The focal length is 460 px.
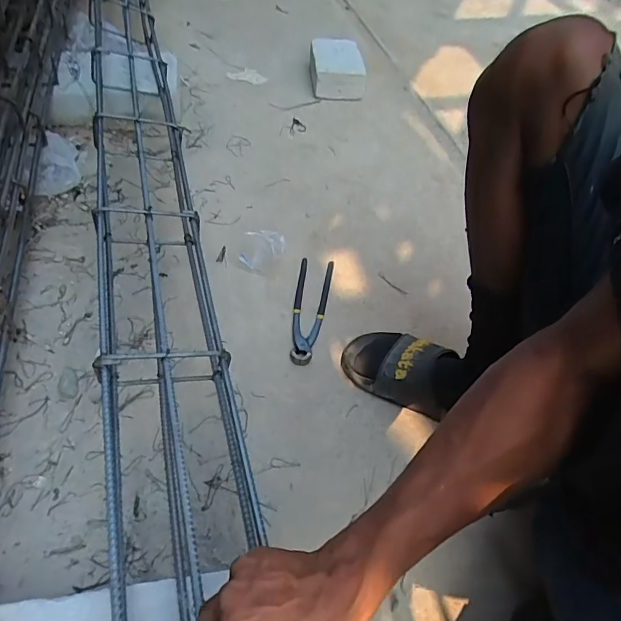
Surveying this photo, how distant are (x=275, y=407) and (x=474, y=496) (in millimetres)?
347

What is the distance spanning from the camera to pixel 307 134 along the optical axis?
1.04 meters

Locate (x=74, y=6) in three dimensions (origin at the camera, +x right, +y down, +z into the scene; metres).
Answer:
(-0.612, -0.788, 1.196)

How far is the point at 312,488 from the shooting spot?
564 millimetres

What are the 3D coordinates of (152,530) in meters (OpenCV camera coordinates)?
(-0.179, 0.249, 0.522)

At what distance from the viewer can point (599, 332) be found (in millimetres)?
297

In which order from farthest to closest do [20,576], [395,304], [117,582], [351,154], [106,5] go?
1. [106,5]
2. [351,154]
3. [395,304]
4. [20,576]
5. [117,582]

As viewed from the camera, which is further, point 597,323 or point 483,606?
point 483,606

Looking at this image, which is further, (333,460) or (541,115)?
(333,460)

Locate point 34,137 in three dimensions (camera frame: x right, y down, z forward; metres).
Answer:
(-0.486, -0.305, 0.813)

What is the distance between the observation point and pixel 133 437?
0.59 metres

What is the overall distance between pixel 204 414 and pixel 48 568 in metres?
0.23

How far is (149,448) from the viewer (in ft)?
1.91

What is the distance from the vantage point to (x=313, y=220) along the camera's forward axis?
86.9 cm

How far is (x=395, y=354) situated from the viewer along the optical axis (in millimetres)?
639

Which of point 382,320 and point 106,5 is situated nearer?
point 382,320

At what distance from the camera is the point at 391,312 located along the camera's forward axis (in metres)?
0.74

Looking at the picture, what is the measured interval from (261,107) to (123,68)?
0.31 meters

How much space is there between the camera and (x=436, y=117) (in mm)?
1104

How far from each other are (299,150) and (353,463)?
0.69m

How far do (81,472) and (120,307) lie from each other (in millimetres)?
253

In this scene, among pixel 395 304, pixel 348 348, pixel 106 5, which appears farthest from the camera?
pixel 106 5

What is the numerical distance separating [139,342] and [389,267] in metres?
0.43
